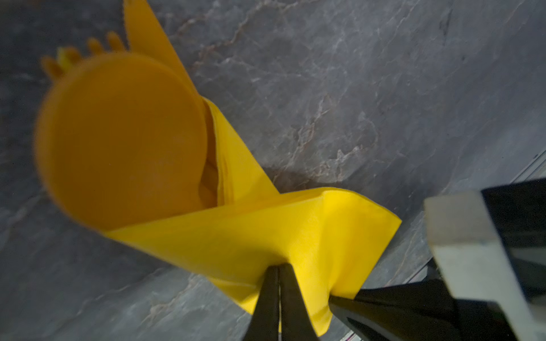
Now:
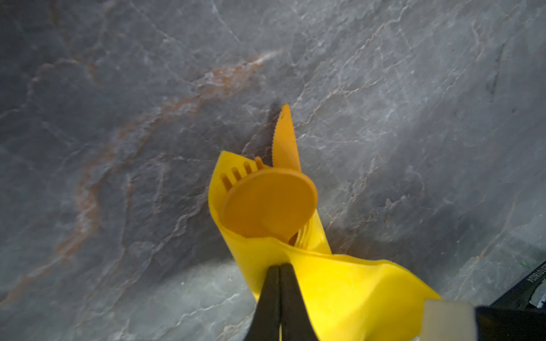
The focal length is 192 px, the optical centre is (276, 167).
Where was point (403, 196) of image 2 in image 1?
[356, 147]
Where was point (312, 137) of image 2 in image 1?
[240, 63]
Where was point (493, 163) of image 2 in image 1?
[443, 115]
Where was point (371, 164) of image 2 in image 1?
[318, 107]
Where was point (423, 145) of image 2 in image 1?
[376, 89]
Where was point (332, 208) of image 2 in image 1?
[276, 160]
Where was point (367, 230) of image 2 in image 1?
[318, 185]
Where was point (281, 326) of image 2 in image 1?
on the gripper
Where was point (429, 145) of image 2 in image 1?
[382, 89]
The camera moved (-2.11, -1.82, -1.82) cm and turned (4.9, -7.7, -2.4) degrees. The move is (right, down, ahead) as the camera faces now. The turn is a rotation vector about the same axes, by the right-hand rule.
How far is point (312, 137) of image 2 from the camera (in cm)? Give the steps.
Match in image 1: (240, 63)
Lens distortion: small, but non-square pixels can throw off triangulation
Depth by eye ≈ 10.1 cm
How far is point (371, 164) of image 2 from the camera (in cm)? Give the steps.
Match in image 1: (318, 107)
Lens distortion: small
With the camera's turn undone = (318, 107) rotated by (-4.9, 7.7, 2.4) degrees = (347, 125)
Parallax in y = 125 − 164 = -39 px
Pixels from centre = 125 − 167 = -42 px
Depth = (focal length × move down − pixels from centre × move ahead) / parallax = (192 × (-1.82) − (-42) × (-1.82)) / (-39) = (-349.44 − 76.44) / (-39) = -425.88 / (-39) = 10.9 cm
